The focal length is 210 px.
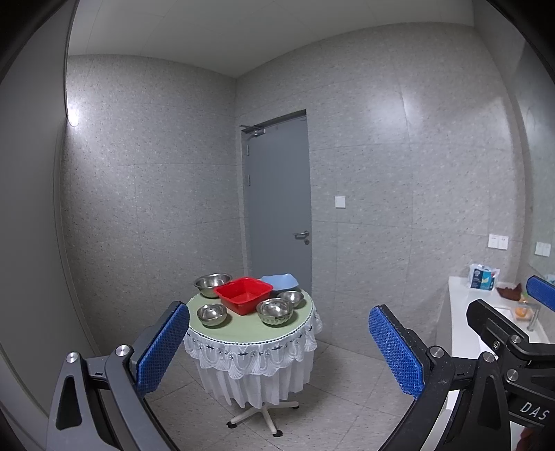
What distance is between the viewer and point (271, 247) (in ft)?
7.757

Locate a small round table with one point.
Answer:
(242,329)

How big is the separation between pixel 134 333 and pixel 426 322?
253.6 cm

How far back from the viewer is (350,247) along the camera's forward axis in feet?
5.537

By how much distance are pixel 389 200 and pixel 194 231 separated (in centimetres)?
177.6

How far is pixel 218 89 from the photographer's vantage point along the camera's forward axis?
208.8 cm

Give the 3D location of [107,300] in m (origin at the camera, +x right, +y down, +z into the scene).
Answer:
(-1.489, 0.628, 1.348)

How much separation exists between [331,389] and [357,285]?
0.877 meters

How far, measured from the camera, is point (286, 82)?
1934mm

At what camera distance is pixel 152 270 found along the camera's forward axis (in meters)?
1.694

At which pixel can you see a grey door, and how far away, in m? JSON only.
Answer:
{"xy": [277, 205], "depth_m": 2.246}

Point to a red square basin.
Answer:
(243, 294)

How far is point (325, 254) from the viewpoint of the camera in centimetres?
186.2

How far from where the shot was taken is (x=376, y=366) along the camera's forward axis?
1.362 m

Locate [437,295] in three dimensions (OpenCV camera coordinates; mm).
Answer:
(1174, 490, 1185)

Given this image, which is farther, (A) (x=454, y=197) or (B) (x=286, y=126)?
(B) (x=286, y=126)

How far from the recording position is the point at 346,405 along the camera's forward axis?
101.2 cm

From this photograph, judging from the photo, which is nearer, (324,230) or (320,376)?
(320,376)

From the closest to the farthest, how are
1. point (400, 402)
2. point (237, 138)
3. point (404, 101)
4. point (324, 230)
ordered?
point (400, 402) → point (404, 101) → point (324, 230) → point (237, 138)

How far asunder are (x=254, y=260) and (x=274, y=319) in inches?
74.93

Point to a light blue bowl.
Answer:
(280, 280)
